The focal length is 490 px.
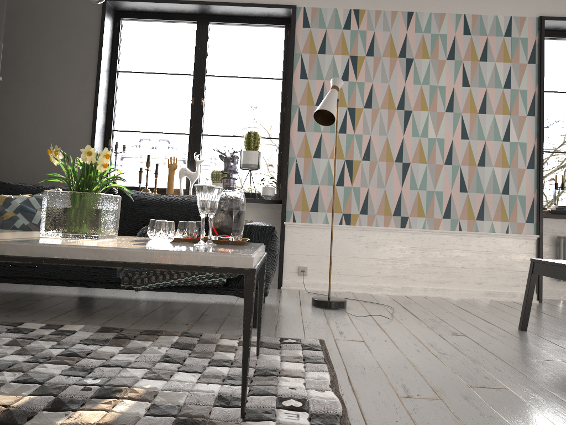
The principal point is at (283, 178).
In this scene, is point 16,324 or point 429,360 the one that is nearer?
point 429,360

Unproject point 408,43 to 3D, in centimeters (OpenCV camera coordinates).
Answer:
(118, -126, 457)

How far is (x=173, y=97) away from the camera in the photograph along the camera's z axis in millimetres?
36127

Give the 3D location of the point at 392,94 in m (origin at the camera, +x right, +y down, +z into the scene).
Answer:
(1.02, -0.78, 4.54)

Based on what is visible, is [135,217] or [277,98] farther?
[277,98]

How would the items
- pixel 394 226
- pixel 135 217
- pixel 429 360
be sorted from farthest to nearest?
pixel 394 226 → pixel 135 217 → pixel 429 360

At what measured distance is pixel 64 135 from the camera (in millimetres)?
4548

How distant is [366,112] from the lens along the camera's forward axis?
4527 mm

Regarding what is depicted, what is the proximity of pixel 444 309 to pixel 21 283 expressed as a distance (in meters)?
2.91

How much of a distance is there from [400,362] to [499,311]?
6.28 ft

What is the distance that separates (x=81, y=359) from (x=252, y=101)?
34668 mm

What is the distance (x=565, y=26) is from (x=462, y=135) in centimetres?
149

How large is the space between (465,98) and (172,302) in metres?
3.15

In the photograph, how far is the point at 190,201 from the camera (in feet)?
11.1

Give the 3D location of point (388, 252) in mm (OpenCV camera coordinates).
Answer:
(955, 658, 4412)

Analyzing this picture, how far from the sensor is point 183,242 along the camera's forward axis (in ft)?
6.40

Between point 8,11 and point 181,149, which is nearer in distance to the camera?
point 8,11

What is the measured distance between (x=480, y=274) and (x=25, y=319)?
3.61 m

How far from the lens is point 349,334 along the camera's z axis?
2.74m

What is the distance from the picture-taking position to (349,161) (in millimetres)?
4491

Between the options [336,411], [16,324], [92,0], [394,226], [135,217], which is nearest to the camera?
[336,411]

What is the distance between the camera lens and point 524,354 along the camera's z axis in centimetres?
249

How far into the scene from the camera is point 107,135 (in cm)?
474
